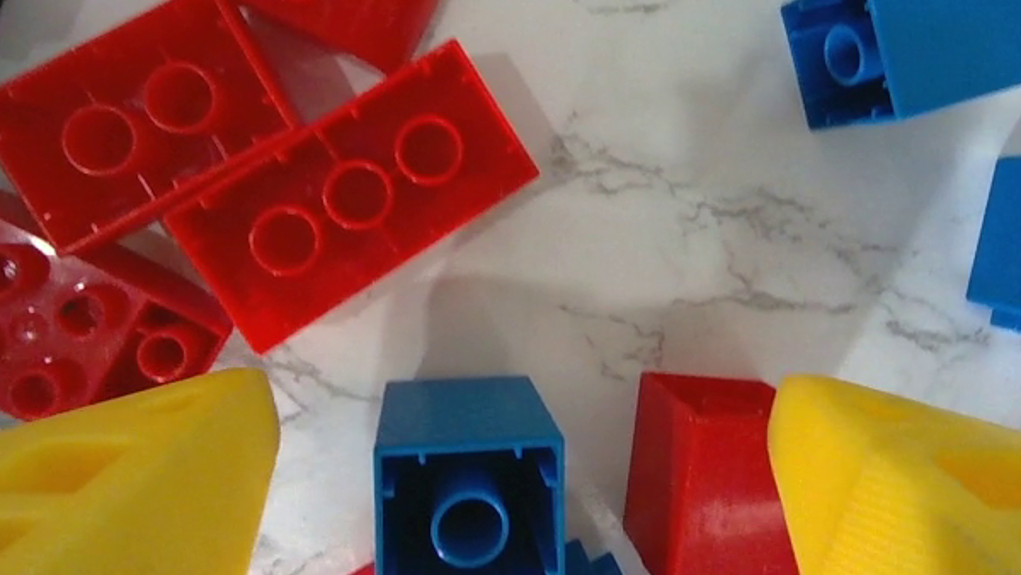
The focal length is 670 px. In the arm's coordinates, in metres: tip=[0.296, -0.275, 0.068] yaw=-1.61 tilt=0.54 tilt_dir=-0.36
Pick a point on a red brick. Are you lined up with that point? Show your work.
Red brick: pixel (707, 490)
Going straight down, the gripper lands at: (478, 326)
Gap right in the picture ≈ 0.040 m
Gap up in the picture ≈ -0.026 m
Picture right, in the arm's axes = (cos(yaw), sin(yaw)) = (cos(-1.61), sin(-1.61)) = (-0.039, -0.999)
Picture up, in the arm's axes = (-sin(yaw), cos(yaw)) = (0.999, -0.039)
Move = gap right × picture right + gap up × picture up = 0.040 × (-0.039, -0.999) + (-0.026) × (0.999, -0.039) = (-0.028, -0.039) m
Target = tip + move = (0.296, -0.275) + (-0.028, -0.039) = (0.268, -0.314) m
Length of the move = √((-0.028)² + (-0.039)²) = 0.048 m
Lined up (within 0.02 m)? 0.048 ≥ 0.02, so no
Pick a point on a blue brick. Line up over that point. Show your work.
Blue brick: pixel (470, 499)
Going straight down, the gripper lands at: (478, 326)
Gap right in the picture ≈ -0.005 m
Gap up in the picture ≈ -0.026 m
Picture right, in the arm's axes = (cos(yaw), sin(yaw)) = (cos(-1.61), sin(-1.61)) = (-0.039, -0.999)
Picture up, in the arm's axes = (-sin(yaw), cos(yaw)) = (0.999, -0.039)
Move = gap right × picture right + gap up × picture up = -0.005 × (-0.039, -0.999) + (-0.026) × (0.999, -0.039) = (-0.026, 0.006) m
Target = tip + move = (0.296, -0.275) + (-0.026, 0.006) = (0.270, -0.269) m
Length of the move = √((-0.026)² + 0.006²) = 0.027 m
Lined up already (within 0.02 m)? 0.027 ≥ 0.02, so no
